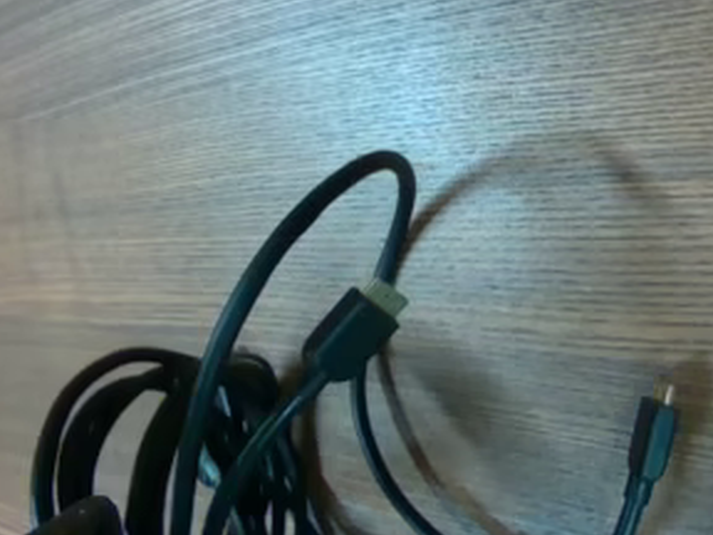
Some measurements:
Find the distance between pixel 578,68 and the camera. 23 centimeters
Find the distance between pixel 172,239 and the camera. 36 centimeters
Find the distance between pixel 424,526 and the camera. 28 centimeters
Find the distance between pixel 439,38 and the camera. 26 centimeters
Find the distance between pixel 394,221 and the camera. 27 centimeters
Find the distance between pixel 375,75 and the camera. 28 centimeters
